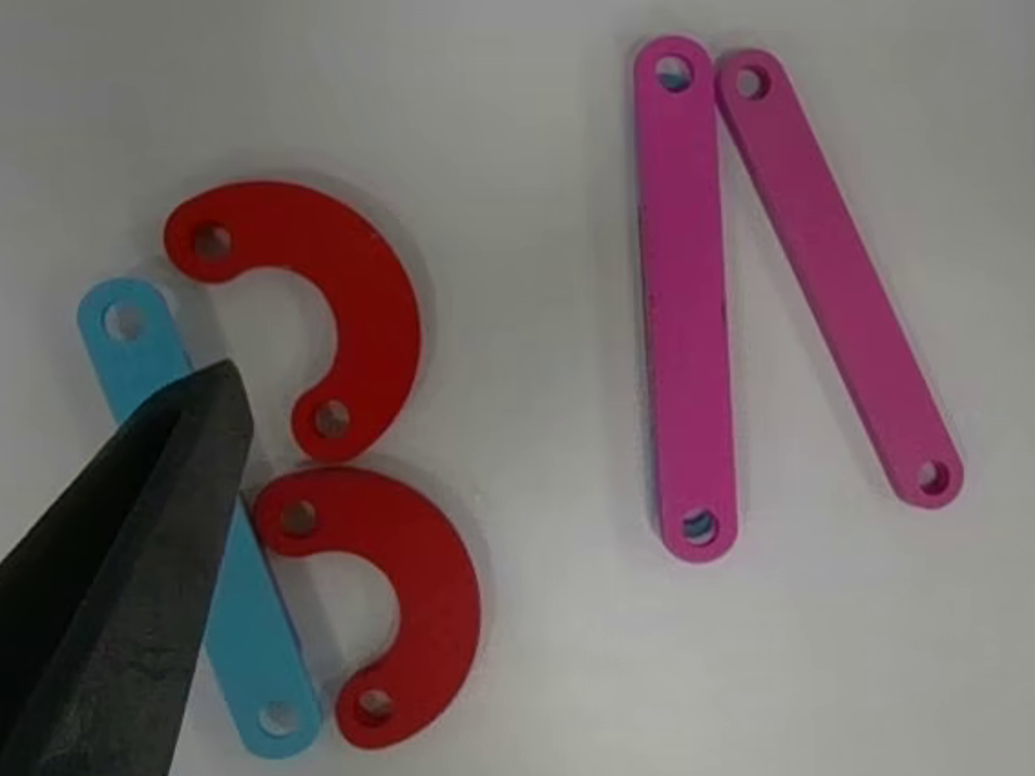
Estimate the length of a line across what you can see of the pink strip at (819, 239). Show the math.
Physical span ≈ 12.9 cm
Endpoints: (736, 54), (940, 505)
Span in the image = √((940 − 736)² + (505 − 54)²) = 495 px
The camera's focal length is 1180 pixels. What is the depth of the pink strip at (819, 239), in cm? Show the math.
Distance = focal length × physical span ÷ span in the image = 1180 × 12.9 ÷ 495 = 30.8 cm
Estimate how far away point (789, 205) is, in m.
0.30
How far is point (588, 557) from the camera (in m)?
0.30
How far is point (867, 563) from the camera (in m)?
0.32
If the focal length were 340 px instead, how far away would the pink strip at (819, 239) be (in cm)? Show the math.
Distance = focal length × physical span ÷ span in the image = 340 × 12.9 ÷ 495 = 8.9 cm
